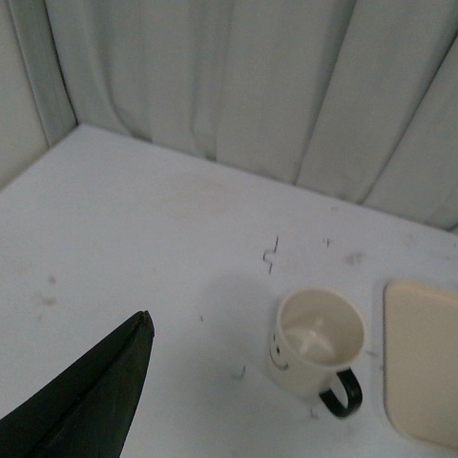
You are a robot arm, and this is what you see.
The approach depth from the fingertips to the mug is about 10.1 inches.
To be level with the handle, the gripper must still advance 6.4 inches.
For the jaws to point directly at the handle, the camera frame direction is down.
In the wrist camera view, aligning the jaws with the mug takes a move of 2.2 inches right and 10.5 inches down.
